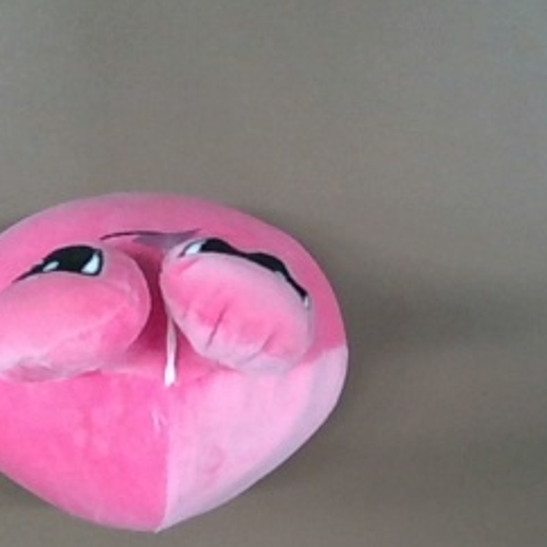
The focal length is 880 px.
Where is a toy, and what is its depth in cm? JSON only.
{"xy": [125, 378], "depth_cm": 31.9}
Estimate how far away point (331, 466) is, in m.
0.494
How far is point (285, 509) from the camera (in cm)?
49.8
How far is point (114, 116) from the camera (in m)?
0.436
